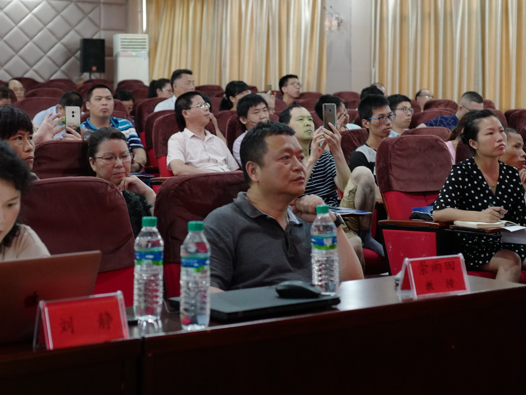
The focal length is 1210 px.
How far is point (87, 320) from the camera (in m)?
2.39
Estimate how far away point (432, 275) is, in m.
3.03
